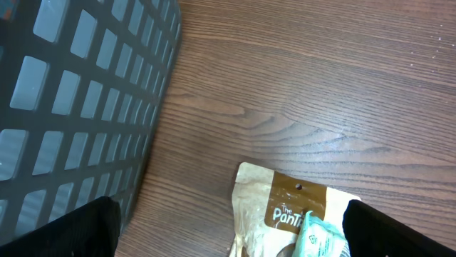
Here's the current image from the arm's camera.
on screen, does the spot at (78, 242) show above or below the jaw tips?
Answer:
below
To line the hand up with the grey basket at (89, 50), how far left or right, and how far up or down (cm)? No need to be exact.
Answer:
9 centimeters to the left, then 5 centimeters up
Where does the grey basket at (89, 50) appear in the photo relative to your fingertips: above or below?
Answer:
above
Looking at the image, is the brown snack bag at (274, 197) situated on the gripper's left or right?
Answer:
right
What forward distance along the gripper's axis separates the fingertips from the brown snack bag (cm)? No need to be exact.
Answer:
14 centimeters
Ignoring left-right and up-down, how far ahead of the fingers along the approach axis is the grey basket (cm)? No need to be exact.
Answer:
8 centimeters
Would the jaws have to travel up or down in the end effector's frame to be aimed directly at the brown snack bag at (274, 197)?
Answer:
down
